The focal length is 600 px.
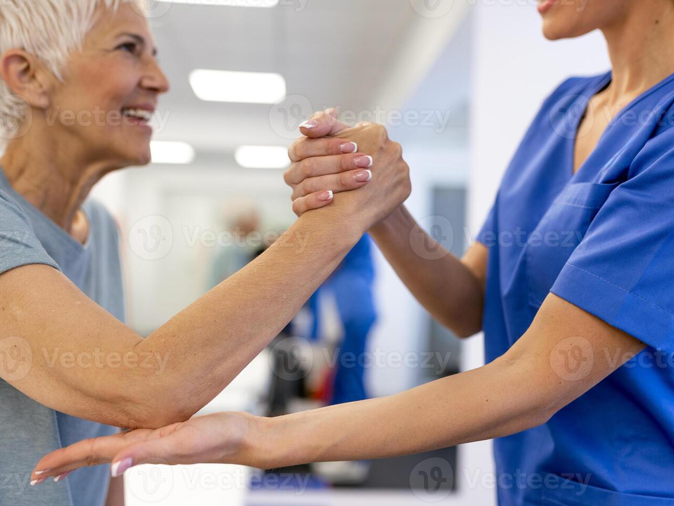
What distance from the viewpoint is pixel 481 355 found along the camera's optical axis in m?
2.69

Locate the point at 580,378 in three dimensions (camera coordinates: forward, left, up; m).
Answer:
(0.79, -0.32, -0.16)

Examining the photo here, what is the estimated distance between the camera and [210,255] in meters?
8.57

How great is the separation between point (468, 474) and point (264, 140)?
19.2 ft

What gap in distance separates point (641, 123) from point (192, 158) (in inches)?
323

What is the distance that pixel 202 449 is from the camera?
0.77m

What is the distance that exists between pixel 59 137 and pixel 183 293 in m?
8.35

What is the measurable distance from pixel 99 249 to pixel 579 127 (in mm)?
1040

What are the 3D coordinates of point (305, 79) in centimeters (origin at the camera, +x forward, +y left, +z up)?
(523, 28, 153)

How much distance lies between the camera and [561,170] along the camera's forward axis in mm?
1093

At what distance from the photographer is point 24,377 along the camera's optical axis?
0.80 metres

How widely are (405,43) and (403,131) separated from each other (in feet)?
3.95

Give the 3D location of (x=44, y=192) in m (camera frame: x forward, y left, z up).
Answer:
(1.16, 0.57, 0.12)

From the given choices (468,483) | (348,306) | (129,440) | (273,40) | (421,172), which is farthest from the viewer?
(421,172)

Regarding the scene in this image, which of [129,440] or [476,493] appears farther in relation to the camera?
[476,493]

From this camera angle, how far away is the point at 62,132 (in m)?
1.18

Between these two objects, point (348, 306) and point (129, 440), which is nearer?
point (129, 440)

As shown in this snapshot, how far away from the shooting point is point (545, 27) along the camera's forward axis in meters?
1.06

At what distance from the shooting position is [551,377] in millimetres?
802

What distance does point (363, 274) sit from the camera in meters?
3.53

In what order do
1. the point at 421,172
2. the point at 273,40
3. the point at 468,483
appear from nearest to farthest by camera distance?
1. the point at 468,483
2. the point at 273,40
3. the point at 421,172

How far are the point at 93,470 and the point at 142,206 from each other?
8436mm

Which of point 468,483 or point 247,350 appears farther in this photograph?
point 468,483
